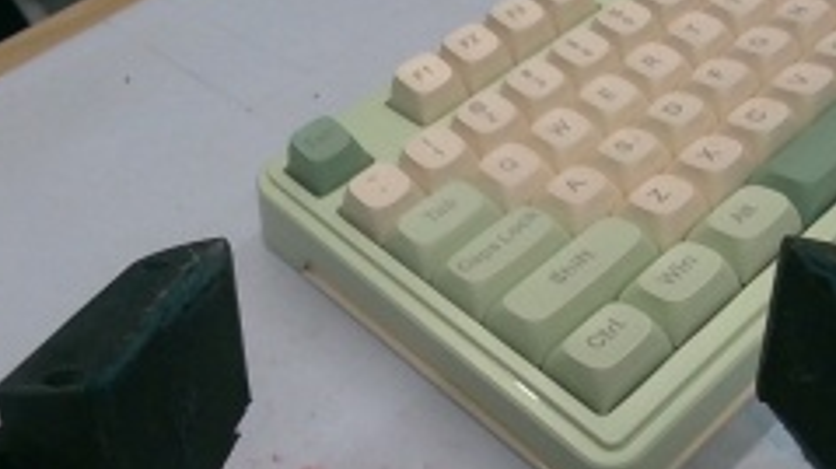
What's the z-distance of the Ctrl key located at (610, 351) from the camera?
1. 0.102 m
2. 0.067 m
3. 0.043 m
4. 0.156 m
4

What's the z-distance of the keyboard from the camera?
1. 0.108 m
2. 0.202 m
2

Not the length, the width: how wide is the Ctrl key located at (610, 351)?
1. 0.021 m
2. 0.011 m
3. 0.041 m
4. 0.006 m
1

